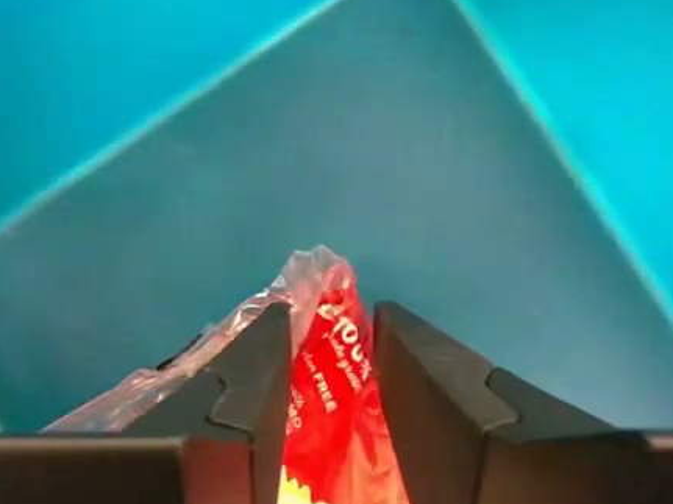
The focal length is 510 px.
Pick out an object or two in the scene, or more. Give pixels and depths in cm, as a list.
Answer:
- red-printed plastic food packet [334,362]: 11.0 cm

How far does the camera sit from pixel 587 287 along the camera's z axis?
146 millimetres

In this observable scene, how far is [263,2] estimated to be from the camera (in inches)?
5.22

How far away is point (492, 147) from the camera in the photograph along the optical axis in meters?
0.144

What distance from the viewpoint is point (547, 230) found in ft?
0.477

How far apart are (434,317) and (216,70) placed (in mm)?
92

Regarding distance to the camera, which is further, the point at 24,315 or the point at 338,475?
the point at 24,315

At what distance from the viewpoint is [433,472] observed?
0.076 metres

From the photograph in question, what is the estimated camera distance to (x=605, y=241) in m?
0.146

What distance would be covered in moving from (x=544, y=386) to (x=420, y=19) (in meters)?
0.108

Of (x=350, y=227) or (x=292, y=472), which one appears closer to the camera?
(x=292, y=472)

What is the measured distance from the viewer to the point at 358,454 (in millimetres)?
112

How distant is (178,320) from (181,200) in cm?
3.4

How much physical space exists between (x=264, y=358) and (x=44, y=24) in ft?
0.262

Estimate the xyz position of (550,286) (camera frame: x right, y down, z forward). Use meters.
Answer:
(0.059, 0.010, 0.146)

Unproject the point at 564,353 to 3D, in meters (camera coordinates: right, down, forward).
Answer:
(0.063, 0.028, 0.147)

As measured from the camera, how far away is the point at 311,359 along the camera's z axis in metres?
0.109

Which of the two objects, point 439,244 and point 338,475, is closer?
point 338,475
